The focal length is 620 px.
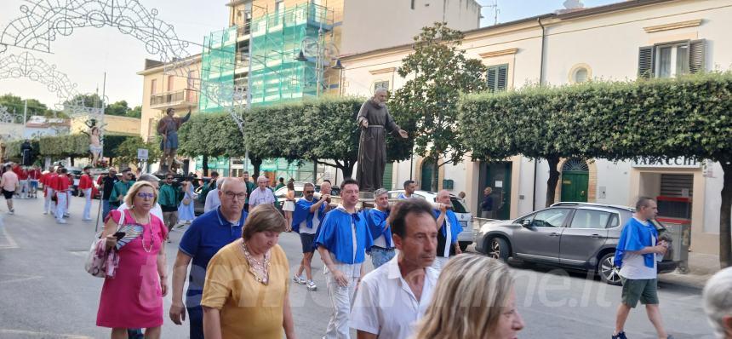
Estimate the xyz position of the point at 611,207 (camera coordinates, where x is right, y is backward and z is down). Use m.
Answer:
(4.99, -12.55, 0.77)

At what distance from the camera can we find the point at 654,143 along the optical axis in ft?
49.5

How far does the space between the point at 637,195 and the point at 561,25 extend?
6.87 metres

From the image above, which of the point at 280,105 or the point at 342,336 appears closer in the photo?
the point at 342,336

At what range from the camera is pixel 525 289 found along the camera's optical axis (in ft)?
35.9

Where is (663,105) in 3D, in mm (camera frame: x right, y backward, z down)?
(7207, -14945, -1557)

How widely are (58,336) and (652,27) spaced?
19.8 metres

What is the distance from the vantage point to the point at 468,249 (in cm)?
1711

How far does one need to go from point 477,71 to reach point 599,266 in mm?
11699

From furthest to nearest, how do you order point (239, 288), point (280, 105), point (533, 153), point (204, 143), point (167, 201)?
1. point (204, 143)
2. point (280, 105)
3. point (533, 153)
4. point (167, 201)
5. point (239, 288)

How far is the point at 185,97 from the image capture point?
153 ft

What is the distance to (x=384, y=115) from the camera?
38.6ft

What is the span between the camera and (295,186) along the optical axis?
865 inches

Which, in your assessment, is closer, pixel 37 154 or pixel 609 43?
pixel 609 43

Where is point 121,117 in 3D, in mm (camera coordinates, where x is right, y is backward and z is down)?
(-28065, -70750, -5906)

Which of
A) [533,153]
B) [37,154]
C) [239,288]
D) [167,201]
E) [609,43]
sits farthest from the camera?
[37,154]

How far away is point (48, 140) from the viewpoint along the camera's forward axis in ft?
188

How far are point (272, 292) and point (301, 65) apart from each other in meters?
31.6

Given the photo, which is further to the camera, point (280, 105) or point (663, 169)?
point (280, 105)

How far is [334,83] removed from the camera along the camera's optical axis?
33.4 meters

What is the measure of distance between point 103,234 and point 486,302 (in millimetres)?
3772

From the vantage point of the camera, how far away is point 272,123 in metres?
28.1

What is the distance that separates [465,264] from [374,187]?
10031 millimetres
